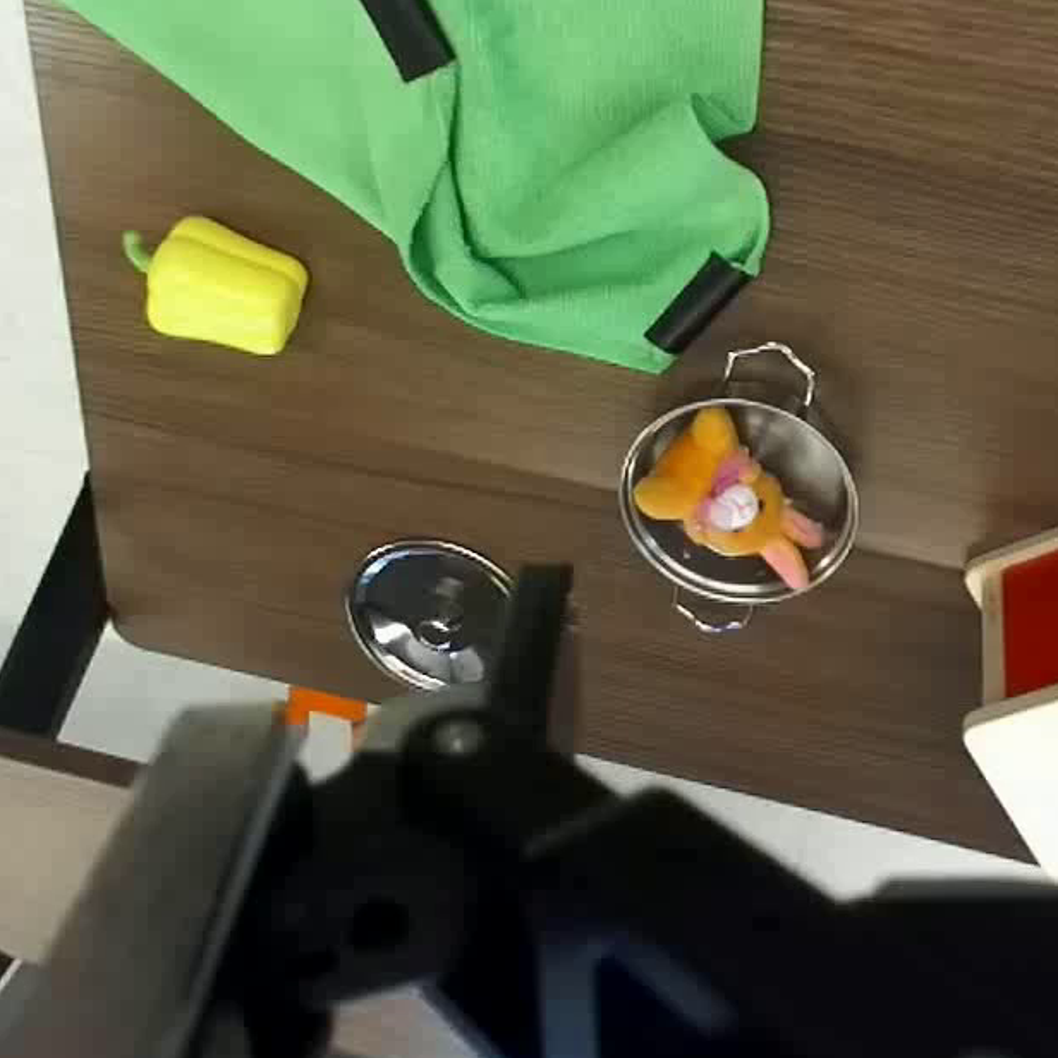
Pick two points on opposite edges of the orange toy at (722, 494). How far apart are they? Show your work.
Actual size: about 7.7 cm
Opposite edges: (668, 448), (804, 564)
Size in pixels = sqrt((804 - 668)^2 + (564 - 448)^2) = 179 px
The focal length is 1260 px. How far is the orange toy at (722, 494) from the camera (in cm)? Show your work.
Distance = focal length * actual size / size in pixels = 1260 * 7.7 / 179 = 54.2 cm
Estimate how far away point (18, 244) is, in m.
1.524
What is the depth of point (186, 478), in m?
0.625
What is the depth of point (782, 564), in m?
0.544
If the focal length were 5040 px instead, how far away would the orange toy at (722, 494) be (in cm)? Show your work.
Distance = focal length * actual size / size in pixels = 5040 * 7.7 / 179 = 216.8 cm
